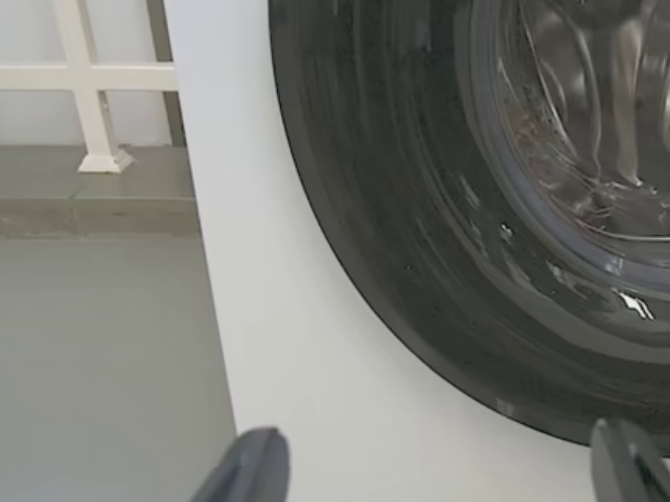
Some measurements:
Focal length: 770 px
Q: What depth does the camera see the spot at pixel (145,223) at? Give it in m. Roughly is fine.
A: 1.23 metres, roughly.
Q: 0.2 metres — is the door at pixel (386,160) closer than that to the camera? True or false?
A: false
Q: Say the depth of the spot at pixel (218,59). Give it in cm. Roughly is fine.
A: The depth is 40 centimetres.
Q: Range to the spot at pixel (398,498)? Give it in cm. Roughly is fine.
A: The spot at pixel (398,498) sits about 53 centimetres away.
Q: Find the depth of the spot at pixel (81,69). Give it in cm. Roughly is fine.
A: The depth is 124 centimetres.
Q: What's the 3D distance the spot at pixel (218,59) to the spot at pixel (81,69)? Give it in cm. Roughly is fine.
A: ~91 centimetres
